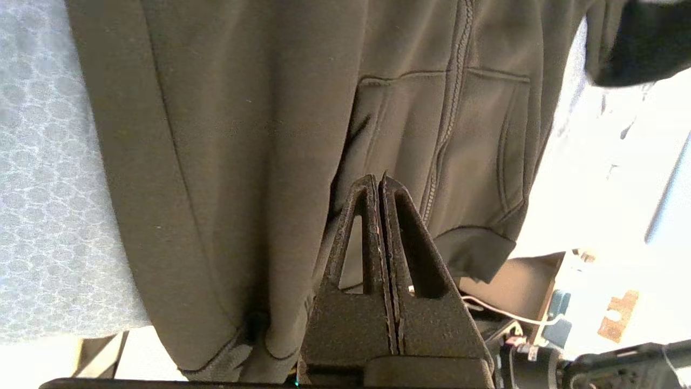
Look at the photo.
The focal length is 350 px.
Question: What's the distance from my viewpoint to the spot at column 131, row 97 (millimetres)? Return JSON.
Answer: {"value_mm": 128}

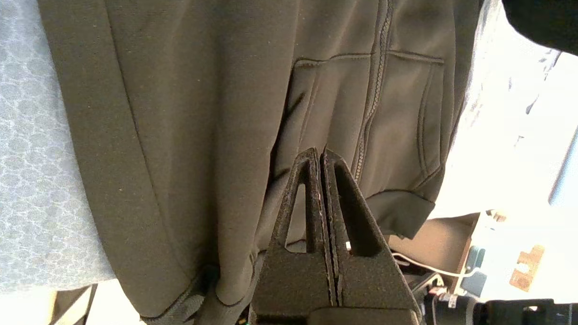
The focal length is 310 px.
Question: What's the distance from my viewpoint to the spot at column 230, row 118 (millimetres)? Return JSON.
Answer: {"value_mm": 169}

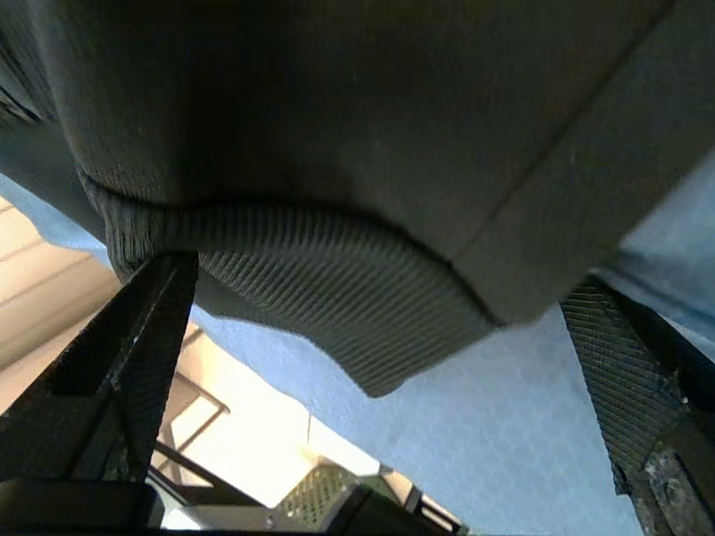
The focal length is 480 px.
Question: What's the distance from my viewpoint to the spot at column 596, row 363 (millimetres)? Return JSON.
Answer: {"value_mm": 95}

